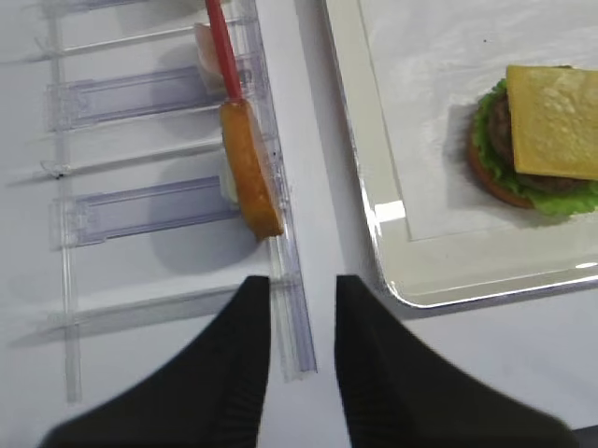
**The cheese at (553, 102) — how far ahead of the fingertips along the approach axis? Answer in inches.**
8.6

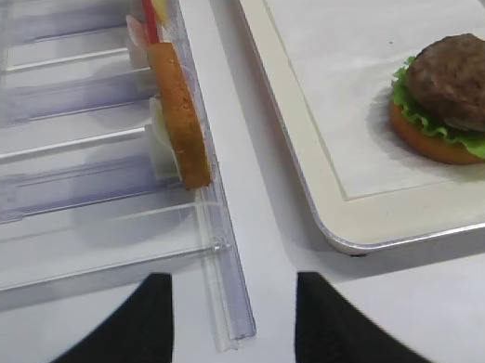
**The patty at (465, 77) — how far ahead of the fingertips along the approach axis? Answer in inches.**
9.2

